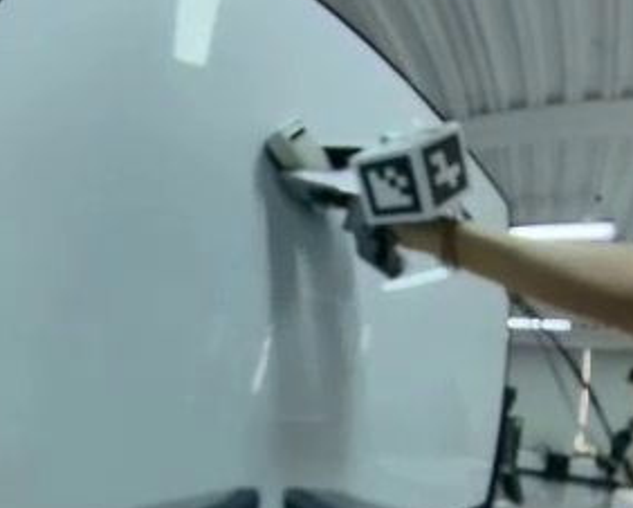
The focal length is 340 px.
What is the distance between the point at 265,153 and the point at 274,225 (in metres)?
0.09

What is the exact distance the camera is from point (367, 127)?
0.56 metres

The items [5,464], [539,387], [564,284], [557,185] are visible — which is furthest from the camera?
[539,387]

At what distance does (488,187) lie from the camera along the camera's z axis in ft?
3.02

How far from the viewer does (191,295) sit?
1.006 feet

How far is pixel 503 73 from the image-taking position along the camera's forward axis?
1814 millimetres

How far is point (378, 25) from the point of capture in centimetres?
171.9

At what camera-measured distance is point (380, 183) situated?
0.996 ft

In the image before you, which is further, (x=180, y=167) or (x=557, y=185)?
(x=557, y=185)

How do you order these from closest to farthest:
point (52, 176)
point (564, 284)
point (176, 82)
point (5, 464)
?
point (5, 464)
point (52, 176)
point (564, 284)
point (176, 82)

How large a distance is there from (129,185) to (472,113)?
2354mm

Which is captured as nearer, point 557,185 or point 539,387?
point 557,185

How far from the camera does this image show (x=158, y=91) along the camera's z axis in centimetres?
32.8

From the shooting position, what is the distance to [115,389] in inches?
9.44

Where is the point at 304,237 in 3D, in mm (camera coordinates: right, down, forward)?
(-15, -21, 418)

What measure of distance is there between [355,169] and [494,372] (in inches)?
28.56

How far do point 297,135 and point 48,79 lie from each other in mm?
268

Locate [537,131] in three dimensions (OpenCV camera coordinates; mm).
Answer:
(1371, -796, 1967)

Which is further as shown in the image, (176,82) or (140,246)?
(176,82)

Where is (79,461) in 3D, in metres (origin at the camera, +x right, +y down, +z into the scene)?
(-0.195, 0.167, 0.203)

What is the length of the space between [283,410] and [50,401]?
0.24 m

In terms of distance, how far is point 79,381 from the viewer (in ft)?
0.73

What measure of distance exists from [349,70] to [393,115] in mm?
120
